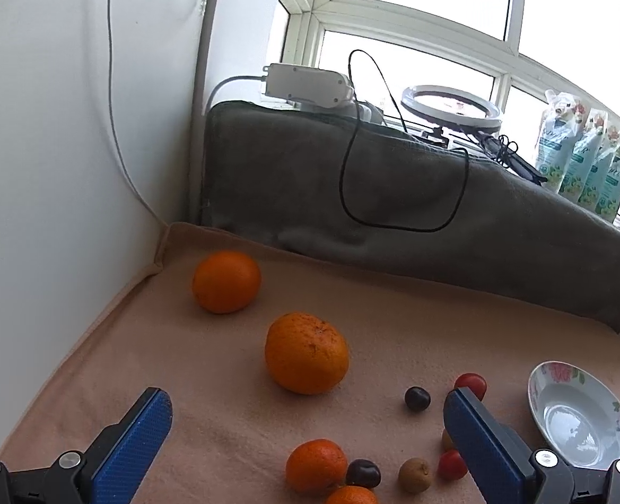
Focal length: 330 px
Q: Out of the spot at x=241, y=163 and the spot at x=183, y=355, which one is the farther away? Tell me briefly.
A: The spot at x=241, y=163, by depth.
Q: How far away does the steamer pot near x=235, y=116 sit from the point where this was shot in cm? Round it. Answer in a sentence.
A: This image doesn't seem to have a steamer pot in it.
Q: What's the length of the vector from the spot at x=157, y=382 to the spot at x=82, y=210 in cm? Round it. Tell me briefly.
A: Just about 16 centimeters.
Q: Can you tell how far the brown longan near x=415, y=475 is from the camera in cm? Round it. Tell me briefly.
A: Estimated at 18 centimeters.
